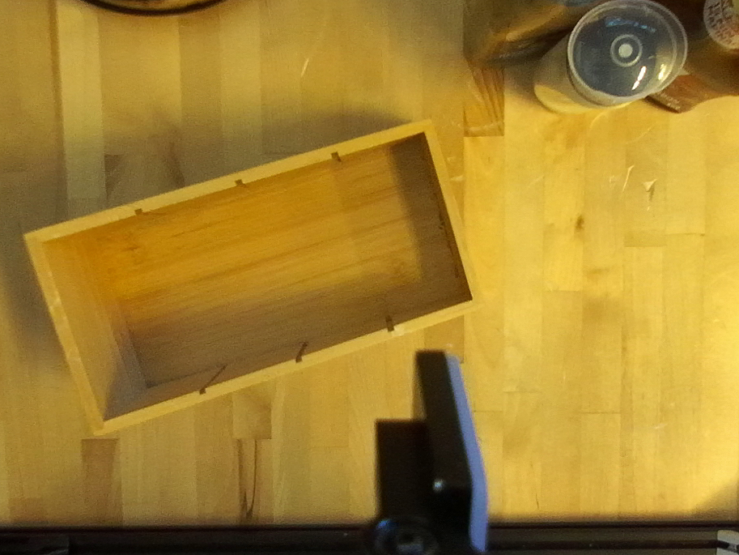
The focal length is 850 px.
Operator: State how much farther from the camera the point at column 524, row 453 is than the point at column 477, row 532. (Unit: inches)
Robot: 19.9
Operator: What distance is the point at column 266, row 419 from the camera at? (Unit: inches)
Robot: 24.3
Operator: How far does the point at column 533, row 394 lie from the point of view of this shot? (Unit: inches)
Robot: 24.2
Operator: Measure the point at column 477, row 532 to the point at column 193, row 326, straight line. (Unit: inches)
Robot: 20.1
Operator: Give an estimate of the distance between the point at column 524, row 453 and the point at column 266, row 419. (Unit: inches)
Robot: 7.5
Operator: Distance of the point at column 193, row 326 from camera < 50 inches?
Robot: Yes
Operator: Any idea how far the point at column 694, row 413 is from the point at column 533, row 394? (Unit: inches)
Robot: 4.6
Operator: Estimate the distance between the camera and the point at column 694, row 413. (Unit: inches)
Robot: 24.3
